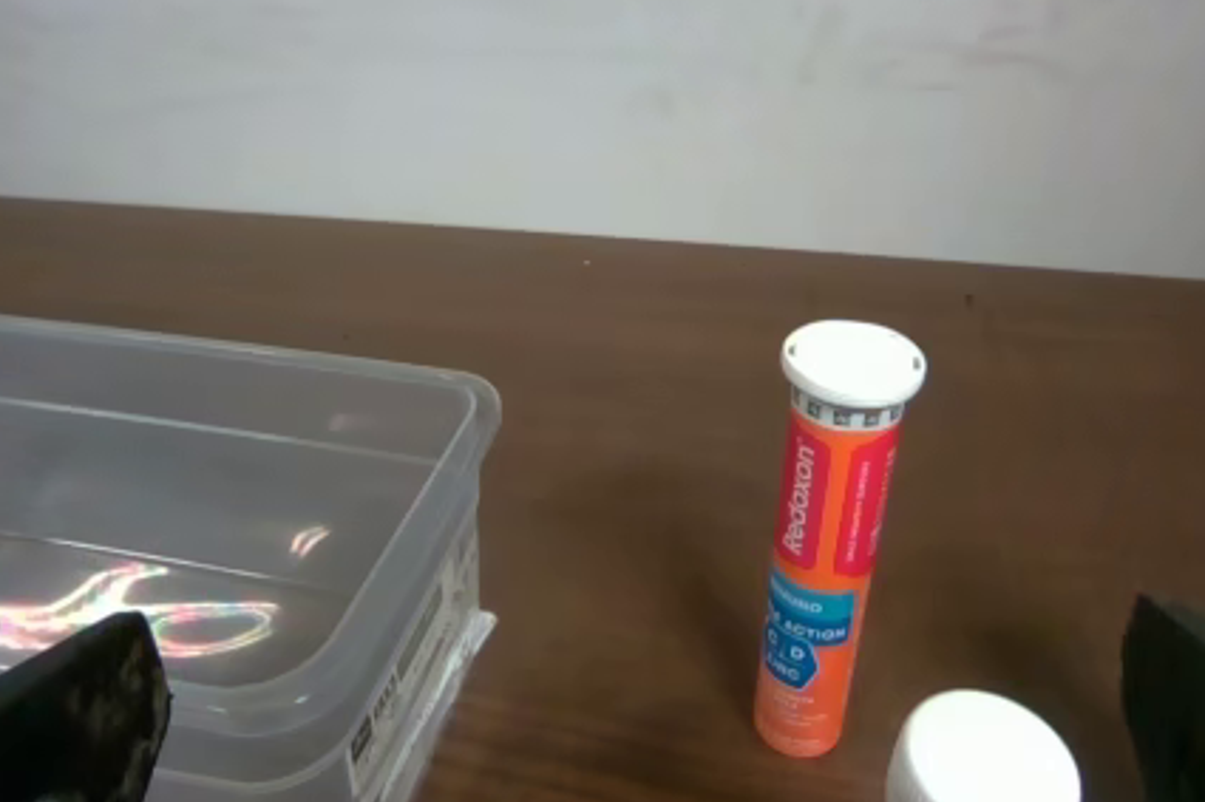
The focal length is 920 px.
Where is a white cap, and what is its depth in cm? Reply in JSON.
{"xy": [985, 780], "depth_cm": 14.9}
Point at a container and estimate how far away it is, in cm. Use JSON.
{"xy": [852, 366], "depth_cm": 22.0}
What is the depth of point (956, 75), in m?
0.537
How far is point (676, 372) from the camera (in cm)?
47.5
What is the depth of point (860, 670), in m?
0.307
